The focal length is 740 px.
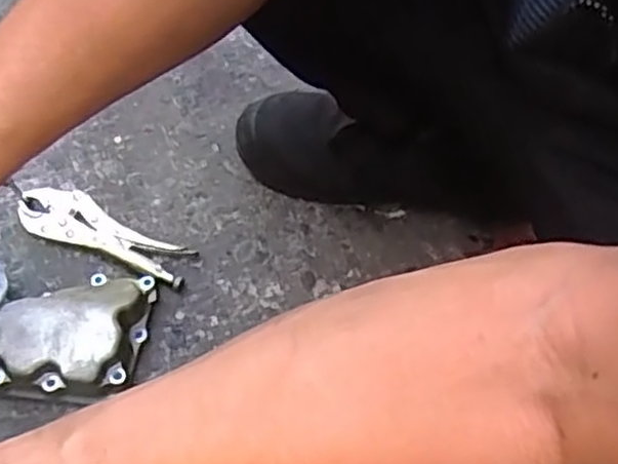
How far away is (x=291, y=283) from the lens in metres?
0.662

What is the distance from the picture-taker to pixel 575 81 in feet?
1.293

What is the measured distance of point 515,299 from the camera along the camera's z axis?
0.263m

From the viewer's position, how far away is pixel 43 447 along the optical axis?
12.75 inches

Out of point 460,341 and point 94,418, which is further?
point 94,418

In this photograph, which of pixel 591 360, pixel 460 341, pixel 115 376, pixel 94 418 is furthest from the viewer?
pixel 115 376

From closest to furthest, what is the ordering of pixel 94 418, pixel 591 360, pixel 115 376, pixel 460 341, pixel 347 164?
pixel 591 360, pixel 460 341, pixel 94 418, pixel 115 376, pixel 347 164

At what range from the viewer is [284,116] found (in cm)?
67.3

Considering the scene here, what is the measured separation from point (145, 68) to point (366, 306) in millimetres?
169

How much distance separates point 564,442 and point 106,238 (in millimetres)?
499

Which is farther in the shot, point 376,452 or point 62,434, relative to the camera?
point 62,434

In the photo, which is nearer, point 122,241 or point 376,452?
point 376,452

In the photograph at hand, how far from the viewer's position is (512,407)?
251mm

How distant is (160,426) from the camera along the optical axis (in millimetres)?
302

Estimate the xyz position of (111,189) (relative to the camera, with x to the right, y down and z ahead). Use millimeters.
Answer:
(-191, -41, 706)

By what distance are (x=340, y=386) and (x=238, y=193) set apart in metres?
0.454

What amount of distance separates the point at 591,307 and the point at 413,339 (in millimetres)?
62

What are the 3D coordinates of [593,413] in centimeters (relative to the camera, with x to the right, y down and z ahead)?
(8.7, 5.5, 23.0)

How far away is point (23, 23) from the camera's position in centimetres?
34.0

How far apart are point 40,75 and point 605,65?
11.07 inches

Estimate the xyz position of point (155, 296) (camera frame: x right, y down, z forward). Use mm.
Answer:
(-134, 56, 640)

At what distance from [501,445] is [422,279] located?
0.069 meters

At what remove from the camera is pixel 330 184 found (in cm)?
67.5
